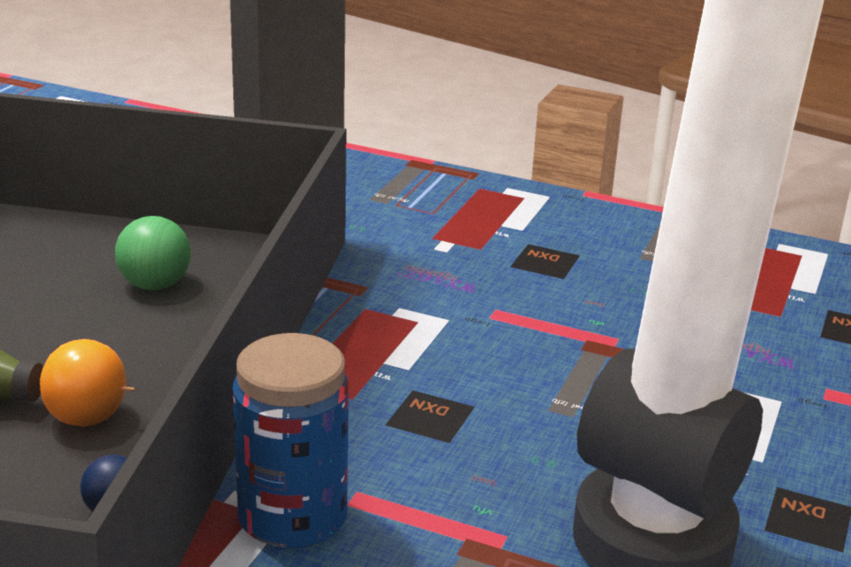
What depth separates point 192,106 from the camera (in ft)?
11.080

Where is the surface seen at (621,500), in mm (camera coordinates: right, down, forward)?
(130, 143, 847)

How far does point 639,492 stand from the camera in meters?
0.831

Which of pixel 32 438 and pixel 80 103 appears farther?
pixel 80 103

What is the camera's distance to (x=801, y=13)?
2.305 ft

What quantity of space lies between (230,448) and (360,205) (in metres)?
0.456

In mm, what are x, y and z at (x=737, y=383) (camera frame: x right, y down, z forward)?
(260, 83, 1068)

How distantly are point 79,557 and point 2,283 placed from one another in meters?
0.523

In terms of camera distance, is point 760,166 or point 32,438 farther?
point 32,438

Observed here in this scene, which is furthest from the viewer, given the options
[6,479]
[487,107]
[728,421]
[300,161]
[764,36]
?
[487,107]

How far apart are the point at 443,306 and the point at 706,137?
461 mm

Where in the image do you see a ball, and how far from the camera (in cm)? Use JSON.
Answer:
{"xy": [152, 252], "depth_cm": 111.9}

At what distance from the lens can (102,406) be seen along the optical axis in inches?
37.22

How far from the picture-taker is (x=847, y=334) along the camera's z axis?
3.758 feet

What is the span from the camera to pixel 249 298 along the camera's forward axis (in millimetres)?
939

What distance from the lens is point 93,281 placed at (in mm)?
1170

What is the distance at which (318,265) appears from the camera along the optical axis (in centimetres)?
115.8

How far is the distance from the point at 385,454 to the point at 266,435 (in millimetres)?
166
